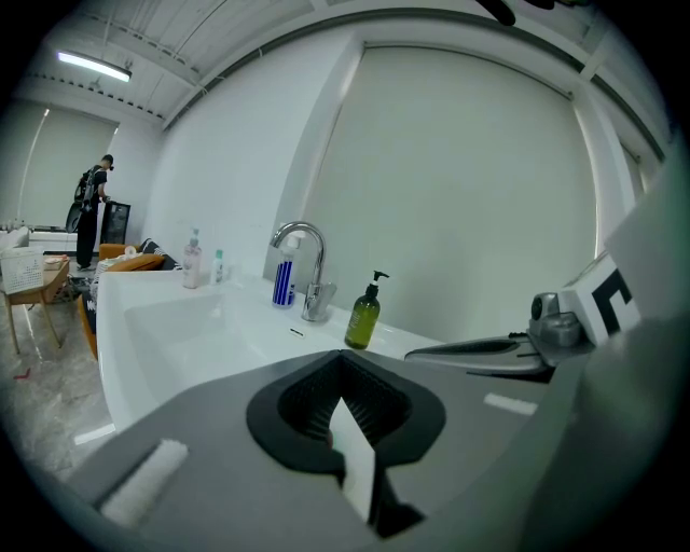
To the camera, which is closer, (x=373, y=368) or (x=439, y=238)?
(x=373, y=368)

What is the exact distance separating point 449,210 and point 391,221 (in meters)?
0.226

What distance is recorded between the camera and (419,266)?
57.5cm

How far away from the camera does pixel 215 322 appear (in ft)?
1.399

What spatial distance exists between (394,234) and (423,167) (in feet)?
1.007

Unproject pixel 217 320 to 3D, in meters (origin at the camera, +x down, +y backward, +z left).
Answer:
(0.152, -0.435, 0.396)

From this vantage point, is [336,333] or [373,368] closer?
[373,368]

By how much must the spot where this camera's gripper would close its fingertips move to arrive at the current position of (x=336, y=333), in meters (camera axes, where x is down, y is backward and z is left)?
(0.105, -0.299, 0.020)

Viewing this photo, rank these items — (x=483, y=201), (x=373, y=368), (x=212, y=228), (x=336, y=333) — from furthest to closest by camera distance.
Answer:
(x=212, y=228)
(x=483, y=201)
(x=336, y=333)
(x=373, y=368)

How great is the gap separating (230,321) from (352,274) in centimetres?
47.5

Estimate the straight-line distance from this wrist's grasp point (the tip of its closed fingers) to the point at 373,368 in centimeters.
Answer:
3.4

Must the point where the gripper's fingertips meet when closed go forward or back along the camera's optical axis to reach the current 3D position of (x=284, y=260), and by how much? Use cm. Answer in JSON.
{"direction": "forward", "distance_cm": 32.8}

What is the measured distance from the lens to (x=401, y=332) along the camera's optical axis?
0.423 metres

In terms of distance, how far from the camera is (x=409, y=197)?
1.879ft

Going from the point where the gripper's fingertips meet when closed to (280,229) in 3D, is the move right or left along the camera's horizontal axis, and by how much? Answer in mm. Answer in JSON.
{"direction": "left", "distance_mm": 147}

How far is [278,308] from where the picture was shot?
45.7 centimetres

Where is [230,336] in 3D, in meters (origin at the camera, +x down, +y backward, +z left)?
(0.201, -0.435, 0.350)

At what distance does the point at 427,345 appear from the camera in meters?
0.393

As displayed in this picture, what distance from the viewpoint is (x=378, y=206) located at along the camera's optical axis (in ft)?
2.004

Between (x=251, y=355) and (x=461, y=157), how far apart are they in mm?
1035

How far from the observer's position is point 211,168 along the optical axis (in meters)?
0.739

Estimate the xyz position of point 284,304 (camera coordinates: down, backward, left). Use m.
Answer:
(0.092, -0.458, 0.168)

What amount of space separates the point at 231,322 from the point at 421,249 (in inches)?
27.93

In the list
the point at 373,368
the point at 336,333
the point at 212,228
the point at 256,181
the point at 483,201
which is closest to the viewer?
the point at 373,368

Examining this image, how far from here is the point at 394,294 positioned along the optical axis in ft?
1.998

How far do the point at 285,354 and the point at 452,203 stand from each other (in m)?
0.762

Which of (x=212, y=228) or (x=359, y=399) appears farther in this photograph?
(x=212, y=228)
